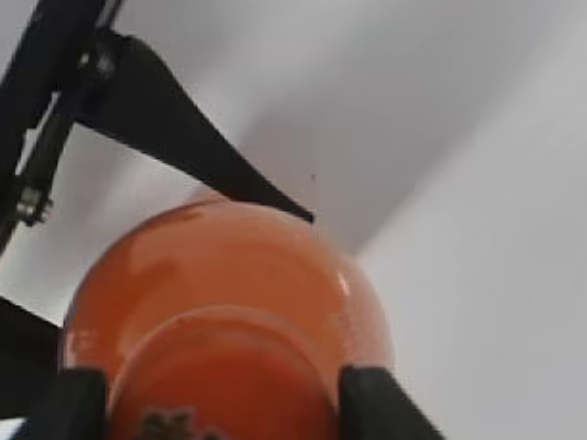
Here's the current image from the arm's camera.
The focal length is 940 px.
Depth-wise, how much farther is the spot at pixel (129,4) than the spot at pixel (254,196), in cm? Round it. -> 8
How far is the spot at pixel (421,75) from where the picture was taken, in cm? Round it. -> 35
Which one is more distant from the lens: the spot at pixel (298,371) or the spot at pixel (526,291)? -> spot at pixel (526,291)
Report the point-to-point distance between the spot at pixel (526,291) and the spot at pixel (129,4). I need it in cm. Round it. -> 18
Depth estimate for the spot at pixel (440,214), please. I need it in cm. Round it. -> 35
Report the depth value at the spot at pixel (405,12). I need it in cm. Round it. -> 34
